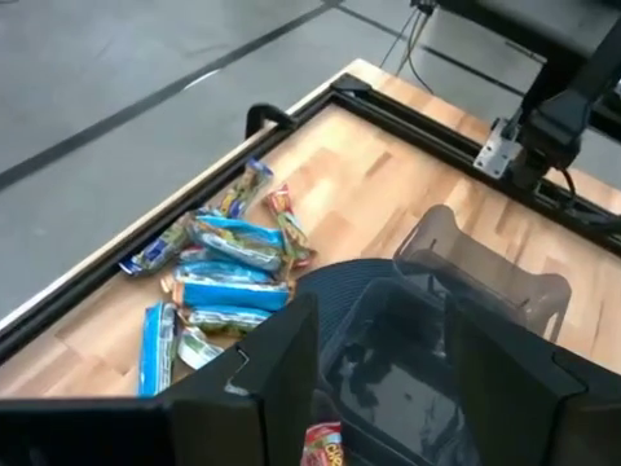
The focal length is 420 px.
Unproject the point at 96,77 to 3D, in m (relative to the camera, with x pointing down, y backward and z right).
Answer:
(-0.742, -2.073, -1.013)

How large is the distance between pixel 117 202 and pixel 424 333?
4.735 feet

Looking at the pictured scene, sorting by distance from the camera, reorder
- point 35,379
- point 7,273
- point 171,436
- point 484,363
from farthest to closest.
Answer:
point 7,273 > point 35,379 > point 484,363 > point 171,436

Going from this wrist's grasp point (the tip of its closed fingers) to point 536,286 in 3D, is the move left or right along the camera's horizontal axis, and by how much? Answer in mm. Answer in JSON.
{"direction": "right", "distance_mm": 271}

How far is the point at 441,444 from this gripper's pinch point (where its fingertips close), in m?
0.388

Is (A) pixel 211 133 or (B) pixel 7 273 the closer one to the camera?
(B) pixel 7 273

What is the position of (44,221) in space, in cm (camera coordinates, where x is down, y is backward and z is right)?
(-3.8, -152.6, -92.0)

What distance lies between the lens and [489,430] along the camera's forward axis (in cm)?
7.7

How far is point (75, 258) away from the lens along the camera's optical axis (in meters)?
1.449

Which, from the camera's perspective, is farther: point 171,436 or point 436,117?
point 436,117

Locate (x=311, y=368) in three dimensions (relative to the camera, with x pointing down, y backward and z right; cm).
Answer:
(3.0, -9.2, 0.0)

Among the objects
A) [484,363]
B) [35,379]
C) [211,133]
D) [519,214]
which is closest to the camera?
[484,363]

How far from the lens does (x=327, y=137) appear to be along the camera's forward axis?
0.707 metres

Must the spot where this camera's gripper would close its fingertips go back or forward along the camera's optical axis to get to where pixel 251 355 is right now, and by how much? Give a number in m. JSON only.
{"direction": "back", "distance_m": 0.036}

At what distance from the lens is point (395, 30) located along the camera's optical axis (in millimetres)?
2815

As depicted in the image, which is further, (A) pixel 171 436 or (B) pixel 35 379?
(B) pixel 35 379

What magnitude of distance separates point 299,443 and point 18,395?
0.434 metres

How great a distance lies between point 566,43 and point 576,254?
0.458 meters

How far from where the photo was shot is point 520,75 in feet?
8.888

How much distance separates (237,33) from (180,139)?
3.232 feet

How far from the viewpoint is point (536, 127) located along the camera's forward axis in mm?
581

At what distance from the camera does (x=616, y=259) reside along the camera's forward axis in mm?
626

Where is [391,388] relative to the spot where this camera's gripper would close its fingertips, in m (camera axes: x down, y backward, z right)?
(0.150, -0.341, 0.070)

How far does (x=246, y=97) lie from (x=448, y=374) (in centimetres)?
191.5

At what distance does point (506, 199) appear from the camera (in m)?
0.676

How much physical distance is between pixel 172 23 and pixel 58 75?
724 millimetres

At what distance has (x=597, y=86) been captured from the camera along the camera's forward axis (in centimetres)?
55.0
